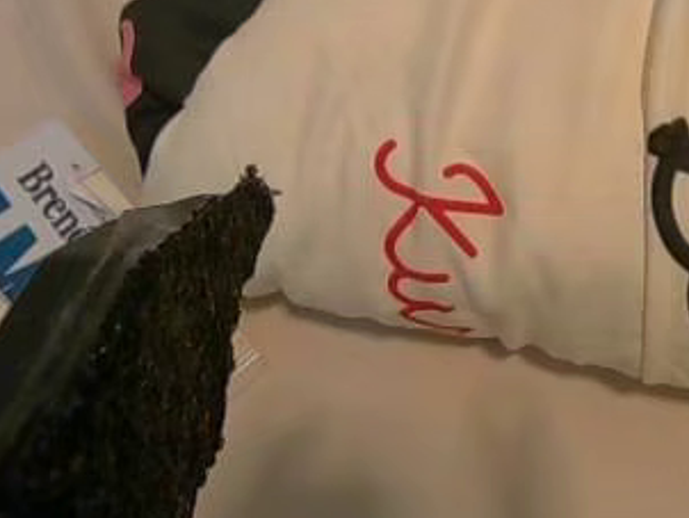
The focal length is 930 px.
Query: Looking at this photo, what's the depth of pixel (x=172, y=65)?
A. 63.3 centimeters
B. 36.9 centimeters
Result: B. 36.9 centimeters
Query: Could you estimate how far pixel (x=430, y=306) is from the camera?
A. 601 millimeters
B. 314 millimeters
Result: B. 314 millimeters
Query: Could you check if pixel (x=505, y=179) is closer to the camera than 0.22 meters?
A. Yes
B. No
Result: B. No
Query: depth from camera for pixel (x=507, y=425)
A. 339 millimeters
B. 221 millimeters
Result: A. 339 millimeters
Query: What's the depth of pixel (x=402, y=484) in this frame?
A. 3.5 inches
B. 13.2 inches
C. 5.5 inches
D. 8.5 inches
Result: B. 13.2 inches
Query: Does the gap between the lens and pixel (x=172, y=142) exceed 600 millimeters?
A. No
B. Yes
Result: A. No
